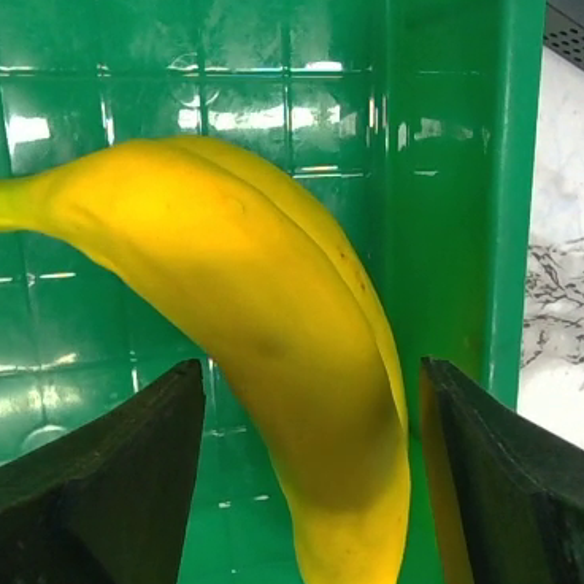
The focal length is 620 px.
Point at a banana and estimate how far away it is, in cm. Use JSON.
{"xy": [215, 238], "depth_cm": 12.4}
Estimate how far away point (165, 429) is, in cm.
11.4
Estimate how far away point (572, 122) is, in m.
0.218
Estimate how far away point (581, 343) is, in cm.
24.4
